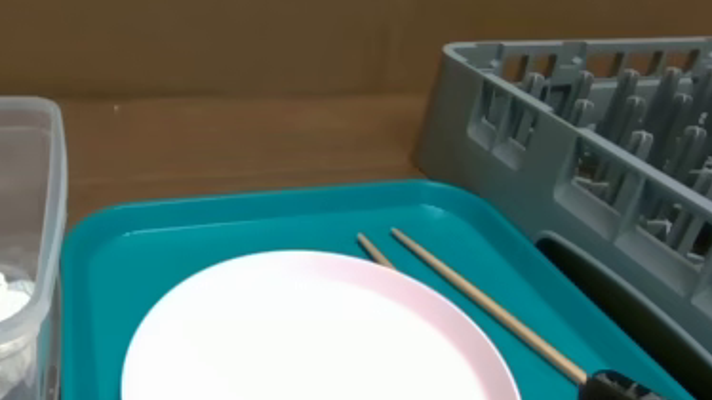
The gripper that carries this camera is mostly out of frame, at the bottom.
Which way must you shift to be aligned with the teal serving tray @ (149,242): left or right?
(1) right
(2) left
2
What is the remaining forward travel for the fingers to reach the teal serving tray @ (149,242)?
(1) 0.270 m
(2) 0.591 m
1
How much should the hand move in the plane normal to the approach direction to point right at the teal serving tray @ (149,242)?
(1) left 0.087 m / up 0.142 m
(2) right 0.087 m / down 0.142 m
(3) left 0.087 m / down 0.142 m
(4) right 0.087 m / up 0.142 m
3
